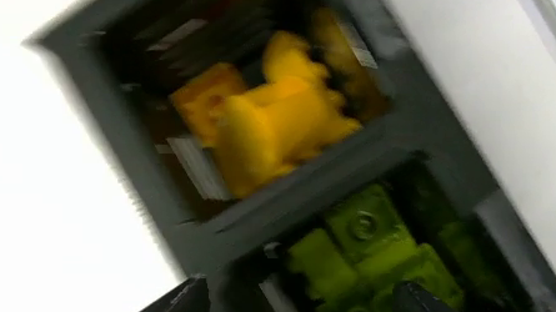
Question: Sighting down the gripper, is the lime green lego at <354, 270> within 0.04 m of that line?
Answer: No.

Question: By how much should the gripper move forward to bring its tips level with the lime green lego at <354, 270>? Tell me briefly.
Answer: 0.057 m forward.

